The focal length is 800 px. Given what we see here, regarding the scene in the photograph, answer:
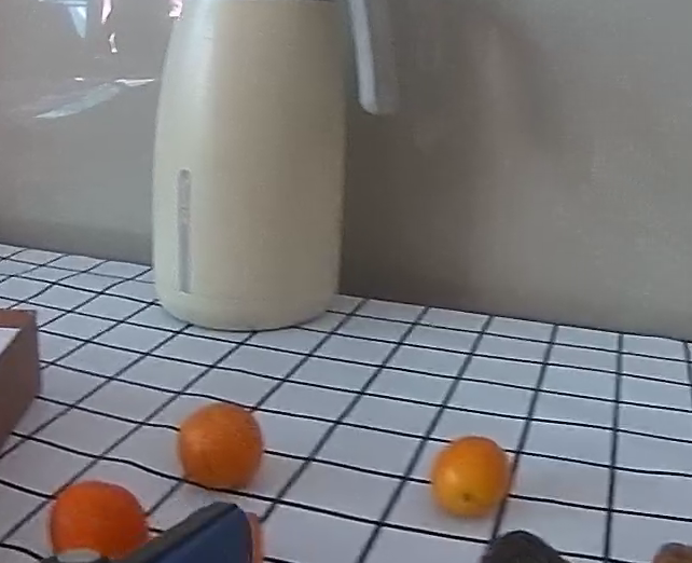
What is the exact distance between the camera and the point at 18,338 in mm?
397

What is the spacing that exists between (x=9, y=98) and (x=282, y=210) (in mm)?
391

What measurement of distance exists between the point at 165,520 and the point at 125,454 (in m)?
0.06

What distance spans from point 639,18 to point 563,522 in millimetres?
376

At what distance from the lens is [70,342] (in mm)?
511

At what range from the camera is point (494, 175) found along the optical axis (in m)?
0.59

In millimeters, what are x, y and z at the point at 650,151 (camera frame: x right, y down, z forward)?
(217, -97, 549)

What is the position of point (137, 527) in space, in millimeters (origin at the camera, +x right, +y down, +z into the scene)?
(-81, 89, 285)

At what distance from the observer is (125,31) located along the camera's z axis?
2.210ft

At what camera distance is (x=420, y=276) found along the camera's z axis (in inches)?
24.81

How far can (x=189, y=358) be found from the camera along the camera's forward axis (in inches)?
19.38

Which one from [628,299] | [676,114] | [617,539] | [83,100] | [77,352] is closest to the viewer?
[617,539]

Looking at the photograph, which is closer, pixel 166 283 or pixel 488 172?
pixel 166 283

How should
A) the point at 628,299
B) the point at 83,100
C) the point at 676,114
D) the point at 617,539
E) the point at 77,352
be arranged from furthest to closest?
the point at 83,100
the point at 628,299
the point at 676,114
the point at 77,352
the point at 617,539

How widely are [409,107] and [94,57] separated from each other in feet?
0.99

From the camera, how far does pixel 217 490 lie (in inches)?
13.79

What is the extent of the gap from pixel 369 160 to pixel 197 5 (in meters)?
0.19

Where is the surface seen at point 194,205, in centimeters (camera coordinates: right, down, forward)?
(-9.9, -4.9, 51.4)

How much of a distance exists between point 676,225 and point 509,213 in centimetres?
12.6

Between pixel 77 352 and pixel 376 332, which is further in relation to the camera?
pixel 376 332

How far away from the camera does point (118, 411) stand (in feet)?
1.39

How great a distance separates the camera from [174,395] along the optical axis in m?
0.45

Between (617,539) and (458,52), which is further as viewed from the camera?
(458,52)
